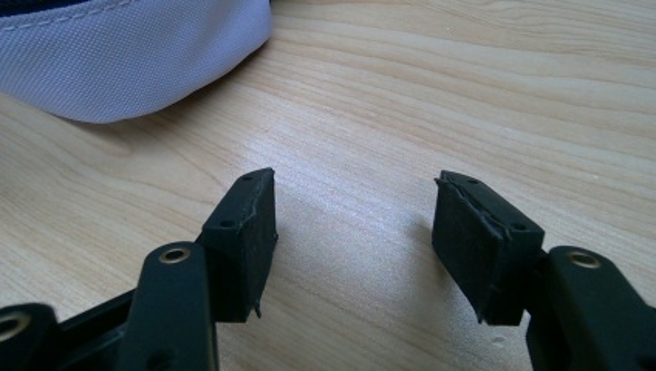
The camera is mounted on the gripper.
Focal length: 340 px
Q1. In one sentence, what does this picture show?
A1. Two open gripper jaws are poised over a wood-grain surface, with a stitched fabric item partly visible at the top left.

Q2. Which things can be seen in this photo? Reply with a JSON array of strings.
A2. ["gripper jaws", "fabric item", "wood-grain surface"]

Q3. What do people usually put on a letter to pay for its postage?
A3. A stamp

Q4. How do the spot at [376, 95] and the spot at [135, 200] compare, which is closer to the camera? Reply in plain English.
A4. The closer one is the spot at [135, 200].

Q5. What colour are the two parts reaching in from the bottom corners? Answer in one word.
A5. Black

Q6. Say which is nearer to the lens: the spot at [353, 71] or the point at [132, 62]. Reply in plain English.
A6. Should be the point at [132, 62].

